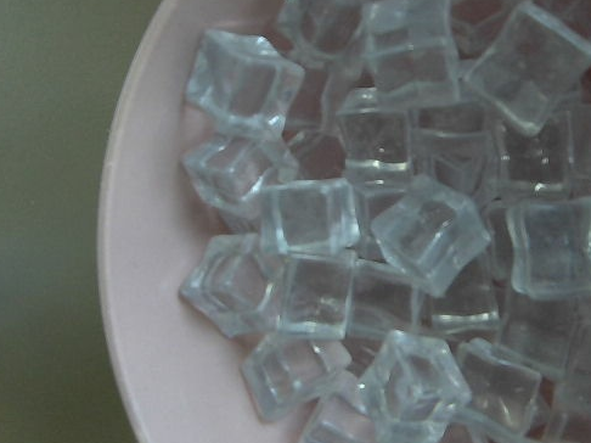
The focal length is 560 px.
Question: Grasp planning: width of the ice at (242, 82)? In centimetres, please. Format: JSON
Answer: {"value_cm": 2.9}

